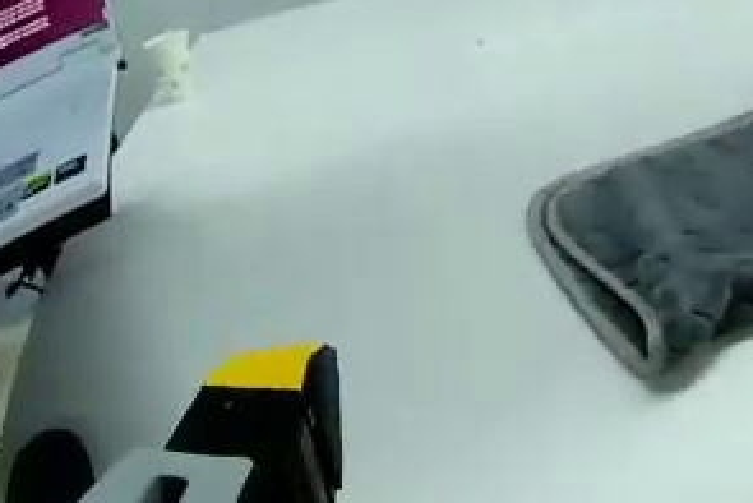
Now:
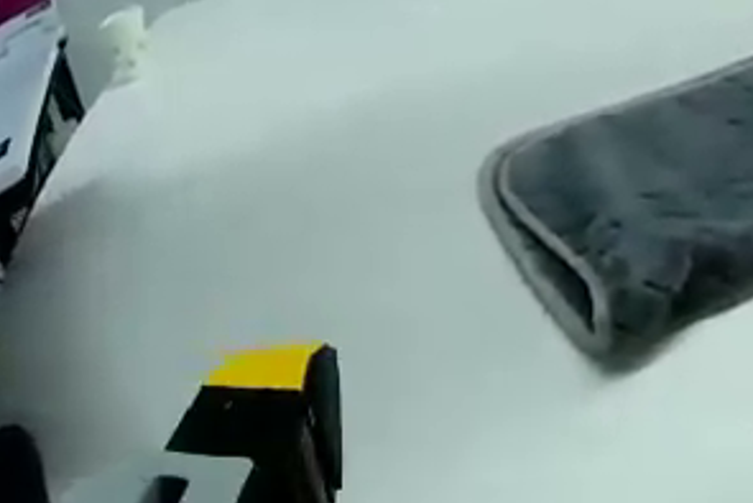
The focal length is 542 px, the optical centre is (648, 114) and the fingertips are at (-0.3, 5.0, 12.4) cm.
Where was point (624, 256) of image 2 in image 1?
[672, 288]
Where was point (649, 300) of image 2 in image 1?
[697, 326]
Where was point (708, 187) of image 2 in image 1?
[744, 224]
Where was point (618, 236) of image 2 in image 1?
[666, 269]
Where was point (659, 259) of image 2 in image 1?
[703, 289]
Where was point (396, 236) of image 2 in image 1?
[451, 267]
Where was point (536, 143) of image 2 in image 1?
[581, 183]
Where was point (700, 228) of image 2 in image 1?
[739, 261]
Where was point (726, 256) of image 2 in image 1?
out of view
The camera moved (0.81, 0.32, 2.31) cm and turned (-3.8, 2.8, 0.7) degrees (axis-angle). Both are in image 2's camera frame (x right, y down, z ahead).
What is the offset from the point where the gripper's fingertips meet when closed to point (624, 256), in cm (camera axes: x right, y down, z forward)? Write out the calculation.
Match in image 1: (672, 288)
Lens distortion: too large to triangulate
Estimated depth ≈ 20.6 cm
Right of the camera = (x - centre x) * depth / focal length = (624 - 648) * 20.6 / 542 = -0.9 cm
Down from the camera = (y - centre y) * depth / focal length = (256 - 114) * 20.6 / 542 = 5.4 cm
Offset = (right, down, depth) - fingertips = (-0.9, 5.4, 20.6) - (-0.3, 5.0, 12.4) = (-0.6, 0.4, 8.2) cm
Would closing now pinch that exact spot? no
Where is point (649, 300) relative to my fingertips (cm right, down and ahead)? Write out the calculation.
Match in image 1: (697, 326)
Lens distortion: too large to triangulate
Estimated depth ≈ 19.2 cm
Right of the camera ≈ 0.1 cm
Down from the camera ≈ 6.8 cm
Offset = (right, down, depth) - fingertips = (0.1, 6.8, 19.2) - (-0.3, 5.0, 12.4) = (0.4, 1.8, 6.8) cm
Would closing now pinch that exact spot? no
